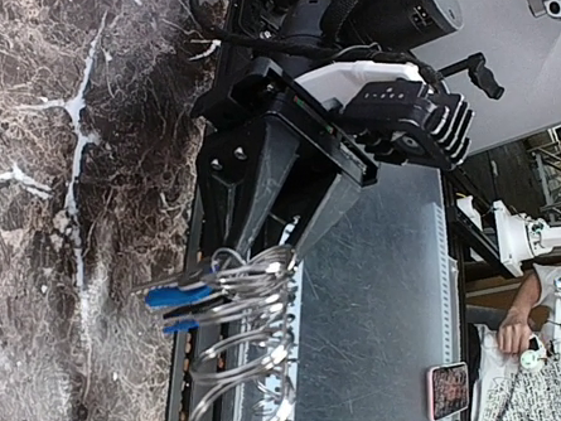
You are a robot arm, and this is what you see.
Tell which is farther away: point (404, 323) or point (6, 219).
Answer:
point (404, 323)
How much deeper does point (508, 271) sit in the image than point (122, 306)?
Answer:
approx. 66.2 cm
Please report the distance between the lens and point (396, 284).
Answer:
approx. 53.3 cm
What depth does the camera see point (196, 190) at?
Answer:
approx. 33.8 cm
